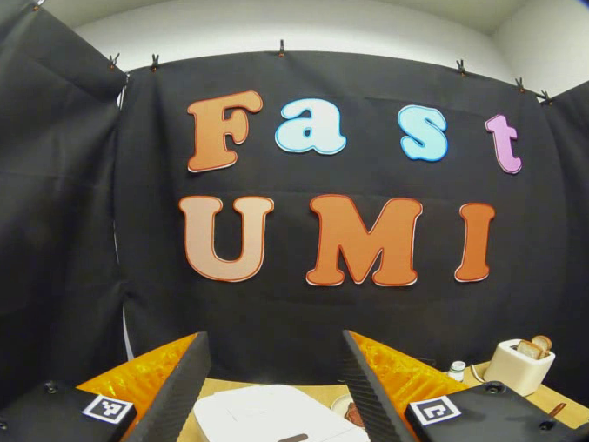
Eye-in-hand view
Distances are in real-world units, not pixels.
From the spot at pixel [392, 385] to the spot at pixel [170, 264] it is 93.3 centimetres.
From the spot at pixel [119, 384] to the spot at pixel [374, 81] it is 109.8 centimetres.
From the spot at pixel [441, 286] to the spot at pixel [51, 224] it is 123.4 centimetres.
